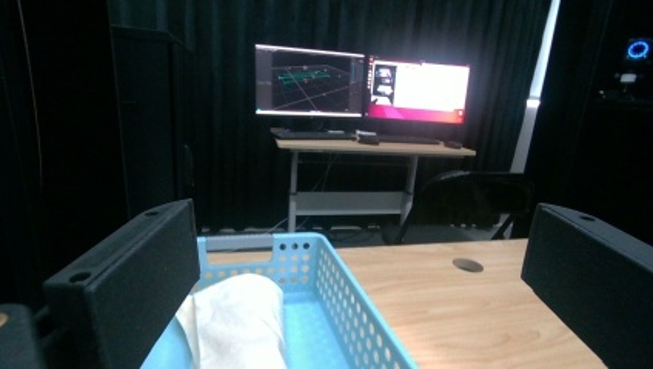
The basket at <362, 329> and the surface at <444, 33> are two hundred forty-one centimetres apart.
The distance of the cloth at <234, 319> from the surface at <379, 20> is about two hundred twenty-four centimetres.
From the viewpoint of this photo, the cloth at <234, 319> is thirty-one centimetres away.
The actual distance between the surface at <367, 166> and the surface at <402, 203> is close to thirty-four centimetres.
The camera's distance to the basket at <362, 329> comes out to thirty-one centimetres.
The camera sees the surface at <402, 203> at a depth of two hundred seventeen centimetres.
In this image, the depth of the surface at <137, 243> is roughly seven centimetres.
